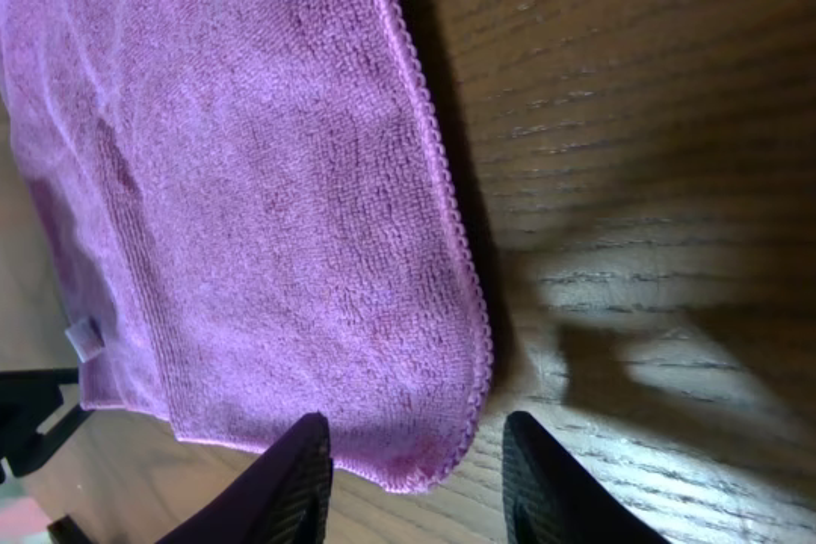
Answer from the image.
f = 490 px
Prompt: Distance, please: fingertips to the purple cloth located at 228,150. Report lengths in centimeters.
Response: That's about 10.6 cm.

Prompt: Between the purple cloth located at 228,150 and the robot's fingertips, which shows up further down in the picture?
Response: In the picture, the robot's fingertips appear further down.

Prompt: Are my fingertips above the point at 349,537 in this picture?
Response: Yes.

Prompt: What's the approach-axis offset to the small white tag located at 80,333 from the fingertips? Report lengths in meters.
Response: Close to 0.165 m.

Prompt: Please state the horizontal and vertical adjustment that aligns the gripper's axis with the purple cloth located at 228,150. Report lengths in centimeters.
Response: The gripper should go 5.6 cm left and 4.2 cm up.

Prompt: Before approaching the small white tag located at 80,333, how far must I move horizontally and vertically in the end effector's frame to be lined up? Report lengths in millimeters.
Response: It's 190 mm left and 77 mm down.

